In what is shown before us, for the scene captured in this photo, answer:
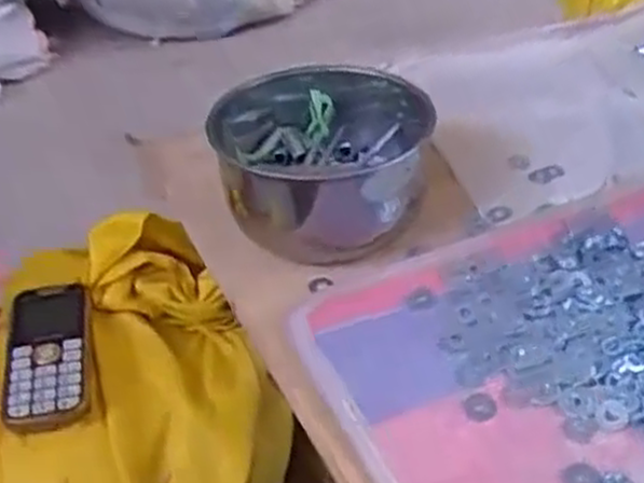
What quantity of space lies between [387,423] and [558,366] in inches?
4.60

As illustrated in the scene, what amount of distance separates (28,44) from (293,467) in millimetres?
1385

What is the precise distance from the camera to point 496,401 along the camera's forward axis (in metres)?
0.500

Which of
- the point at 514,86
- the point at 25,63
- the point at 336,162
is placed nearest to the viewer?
the point at 336,162

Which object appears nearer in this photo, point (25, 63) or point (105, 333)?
point (105, 333)

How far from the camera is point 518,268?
1.958 ft

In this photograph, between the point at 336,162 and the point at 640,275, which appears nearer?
the point at 640,275

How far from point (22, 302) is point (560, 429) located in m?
0.398

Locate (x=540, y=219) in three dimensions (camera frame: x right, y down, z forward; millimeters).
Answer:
(172, -17, 658)

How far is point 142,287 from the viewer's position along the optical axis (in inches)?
26.02

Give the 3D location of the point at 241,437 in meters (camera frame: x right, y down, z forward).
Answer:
(-0.056, 0.135, 0.586)

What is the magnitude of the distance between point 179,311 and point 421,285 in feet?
0.643

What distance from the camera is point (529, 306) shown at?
566mm

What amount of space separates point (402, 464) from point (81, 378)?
253 mm

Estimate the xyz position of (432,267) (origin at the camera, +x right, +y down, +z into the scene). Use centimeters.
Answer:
(7.9, 1.9, 60.4)

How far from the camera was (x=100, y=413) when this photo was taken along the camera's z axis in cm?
59.2

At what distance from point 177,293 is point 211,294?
28mm

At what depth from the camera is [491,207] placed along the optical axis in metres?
0.660

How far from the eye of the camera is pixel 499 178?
0.696 m

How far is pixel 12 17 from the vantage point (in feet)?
5.702

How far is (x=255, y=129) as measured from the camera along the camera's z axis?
675 millimetres

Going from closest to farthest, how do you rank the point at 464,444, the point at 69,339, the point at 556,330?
the point at 464,444, the point at 556,330, the point at 69,339
